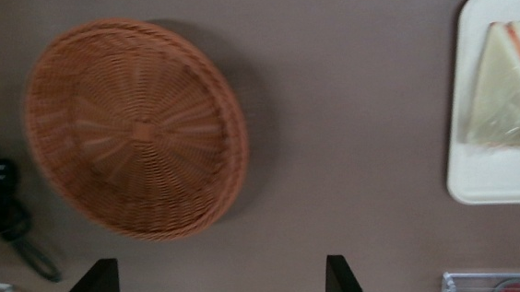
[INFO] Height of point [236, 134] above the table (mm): 54
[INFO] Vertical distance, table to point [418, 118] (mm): 0
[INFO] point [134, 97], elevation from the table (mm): 15
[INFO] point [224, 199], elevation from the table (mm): 56
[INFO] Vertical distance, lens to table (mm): 451
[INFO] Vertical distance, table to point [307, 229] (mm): 0
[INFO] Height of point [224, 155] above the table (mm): 26
